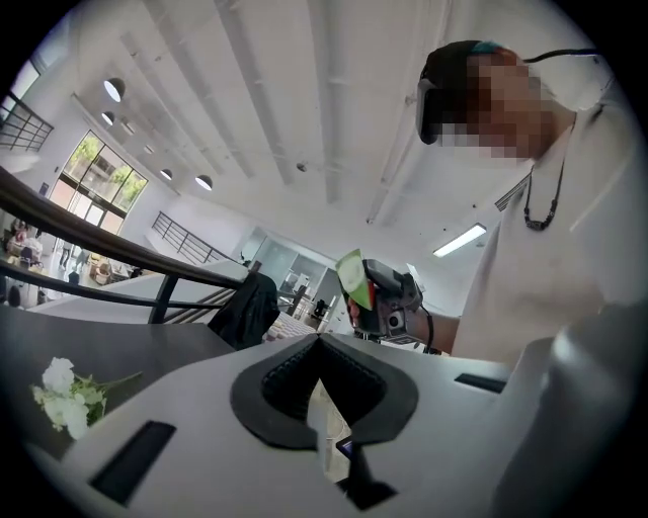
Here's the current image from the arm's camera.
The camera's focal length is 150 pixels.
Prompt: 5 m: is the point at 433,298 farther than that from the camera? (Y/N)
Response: N.

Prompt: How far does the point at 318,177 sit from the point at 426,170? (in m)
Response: 2.41 m.

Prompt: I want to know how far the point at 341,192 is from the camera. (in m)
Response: 3.52 m.

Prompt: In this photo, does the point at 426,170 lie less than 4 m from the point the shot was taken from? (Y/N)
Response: Y.

